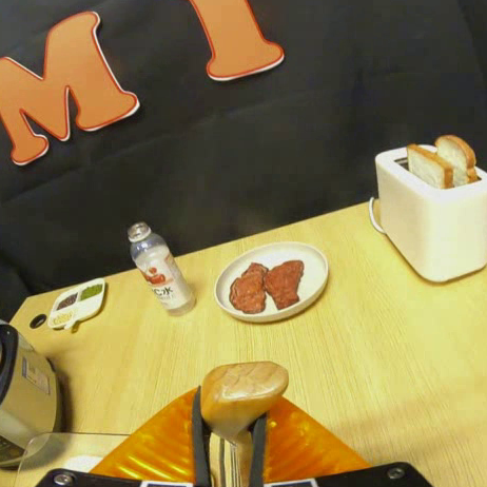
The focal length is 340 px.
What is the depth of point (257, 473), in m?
0.07
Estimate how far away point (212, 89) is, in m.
0.62
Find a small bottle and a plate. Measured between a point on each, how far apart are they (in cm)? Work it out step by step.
Small bottle: at (149, 250), depth ≈ 54.2 cm
Plate: at (270, 255), depth ≈ 64.5 cm
Offset in the image plane ≈ 21.3 cm
Depth offset = 64.5 − 54.2 = 10.3 cm
Total distance = √(offset in the image plane² + depth offset²) = √(21.3² + 10.3²) = 23.7 cm
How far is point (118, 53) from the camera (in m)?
0.57
